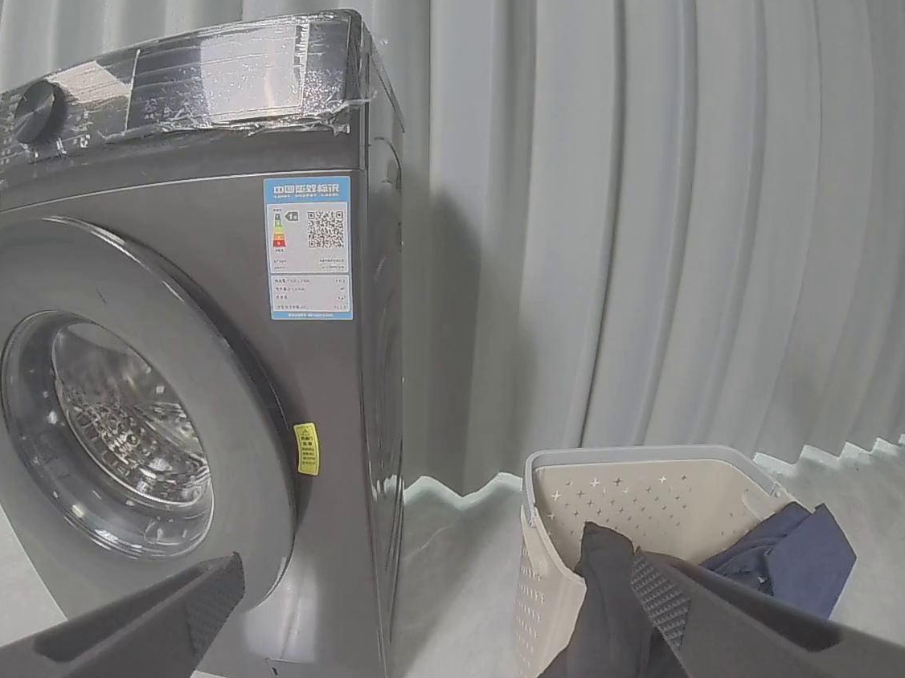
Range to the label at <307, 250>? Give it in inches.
12.0 inches
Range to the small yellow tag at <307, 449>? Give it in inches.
14.3 inches
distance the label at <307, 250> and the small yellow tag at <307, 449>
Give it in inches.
6.9 inches
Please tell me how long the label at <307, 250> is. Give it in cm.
10.9 centimetres
